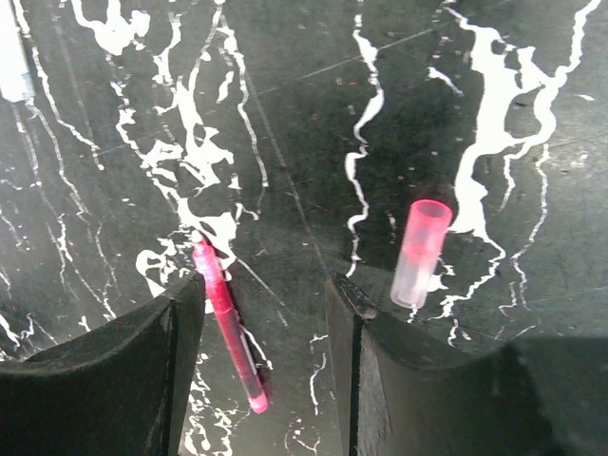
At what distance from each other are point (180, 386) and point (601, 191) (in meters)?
0.130

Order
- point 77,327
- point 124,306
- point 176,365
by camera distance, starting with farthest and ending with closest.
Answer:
point 77,327 > point 124,306 > point 176,365

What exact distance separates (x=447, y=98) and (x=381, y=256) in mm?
62

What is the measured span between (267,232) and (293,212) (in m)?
0.016

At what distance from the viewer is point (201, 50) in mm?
135

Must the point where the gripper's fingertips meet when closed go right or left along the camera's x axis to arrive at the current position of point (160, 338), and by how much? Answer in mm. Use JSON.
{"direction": "left", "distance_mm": 18}

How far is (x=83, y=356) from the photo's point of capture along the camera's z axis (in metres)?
0.071

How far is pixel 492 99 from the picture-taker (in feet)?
0.379

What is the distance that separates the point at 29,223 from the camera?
0.222 metres

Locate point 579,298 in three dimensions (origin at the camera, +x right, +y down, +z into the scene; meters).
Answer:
(0.091, 0.023, 0.139)

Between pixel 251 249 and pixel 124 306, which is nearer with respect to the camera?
pixel 251 249

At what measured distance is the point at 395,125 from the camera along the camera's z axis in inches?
5.04

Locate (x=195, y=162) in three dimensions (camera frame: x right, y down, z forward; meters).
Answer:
(-0.043, -0.026, 0.161)

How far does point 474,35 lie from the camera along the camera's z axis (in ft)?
0.357

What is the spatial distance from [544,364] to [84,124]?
184 mm

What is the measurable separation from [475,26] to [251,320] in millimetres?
153

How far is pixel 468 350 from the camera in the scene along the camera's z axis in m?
0.167

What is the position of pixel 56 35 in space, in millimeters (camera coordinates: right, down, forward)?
(-93, -72, 150)

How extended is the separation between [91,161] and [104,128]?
2.1 cm

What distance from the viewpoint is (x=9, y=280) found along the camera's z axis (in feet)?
0.872

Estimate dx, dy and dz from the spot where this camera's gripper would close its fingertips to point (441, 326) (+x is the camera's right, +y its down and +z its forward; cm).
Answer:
(6.9, 2.0, 1.6)

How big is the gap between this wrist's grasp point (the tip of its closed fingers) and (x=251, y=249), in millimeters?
30

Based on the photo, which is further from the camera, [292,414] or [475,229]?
[292,414]

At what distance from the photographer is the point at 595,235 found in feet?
0.415

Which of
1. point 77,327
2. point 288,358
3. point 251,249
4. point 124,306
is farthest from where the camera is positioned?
point 77,327

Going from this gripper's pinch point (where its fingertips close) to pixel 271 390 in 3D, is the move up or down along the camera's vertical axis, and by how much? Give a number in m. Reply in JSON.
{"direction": "down", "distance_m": 0.073}
